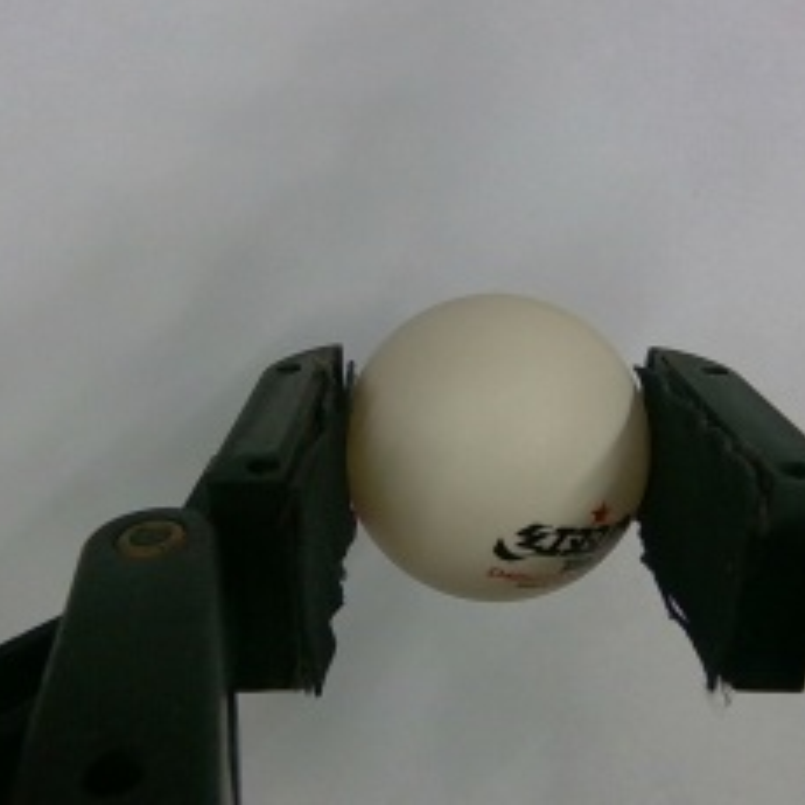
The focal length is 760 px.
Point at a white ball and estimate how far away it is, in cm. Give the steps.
Position in the image: (495, 442)
Endpoints: (498, 295), (498, 600)
Apparent size = 600 − 295 = 305 px
True size ≈ 3.4 cm
Depth = focal length × true size ÷ apparent size = 760 × 3.4 ÷ 305 = 8.5 cm
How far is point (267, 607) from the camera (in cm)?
6.8
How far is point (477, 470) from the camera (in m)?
0.077
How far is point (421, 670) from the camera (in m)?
0.172
